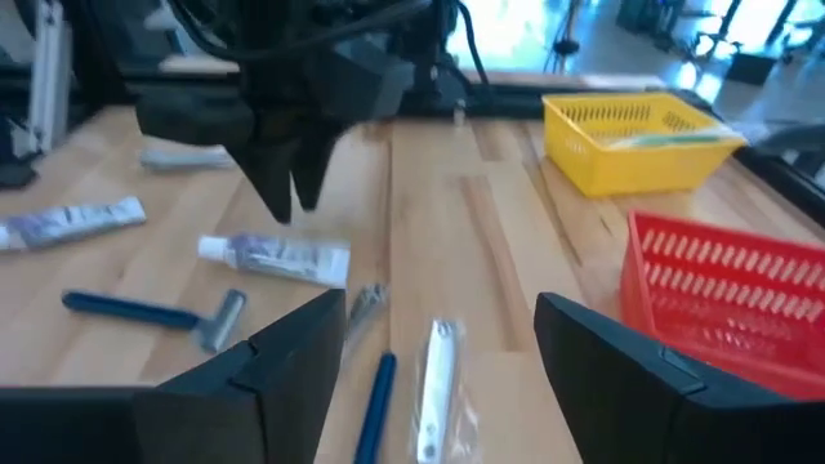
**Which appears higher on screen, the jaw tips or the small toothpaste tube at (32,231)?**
The small toothpaste tube at (32,231).

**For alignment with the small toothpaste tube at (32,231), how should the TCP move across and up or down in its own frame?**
275 millimetres to the left, then 45 millimetres down.

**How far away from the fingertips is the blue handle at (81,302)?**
257 millimetres.

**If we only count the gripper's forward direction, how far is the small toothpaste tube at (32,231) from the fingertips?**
176 millimetres.

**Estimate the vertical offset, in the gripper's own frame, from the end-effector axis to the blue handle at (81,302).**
73 millimetres down.

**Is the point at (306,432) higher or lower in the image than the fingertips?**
Lower.

